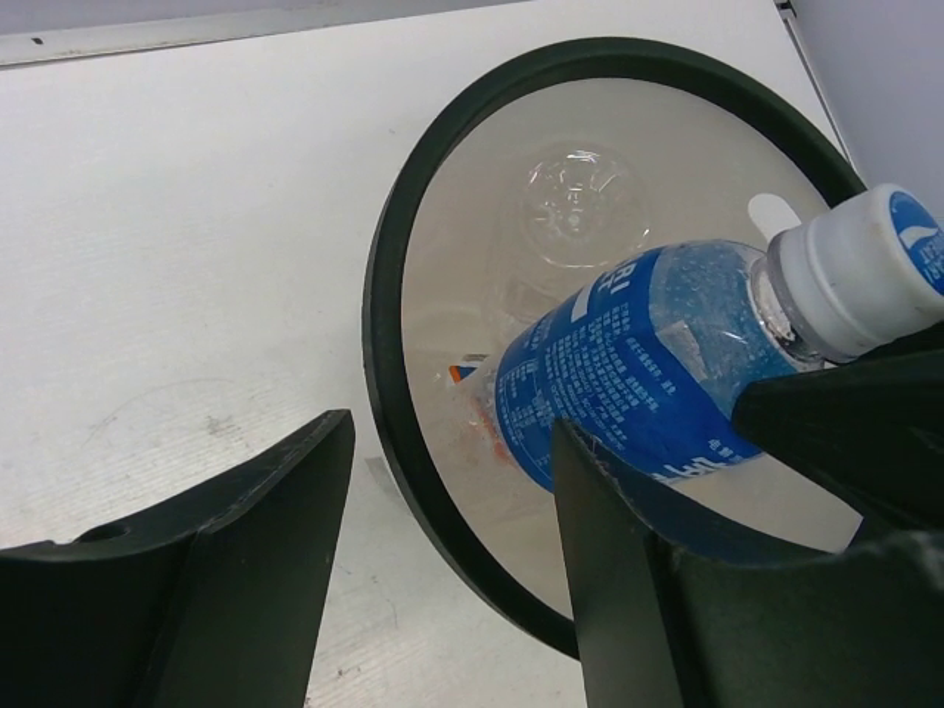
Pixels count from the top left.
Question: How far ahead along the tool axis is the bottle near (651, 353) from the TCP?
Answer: 0.008 m

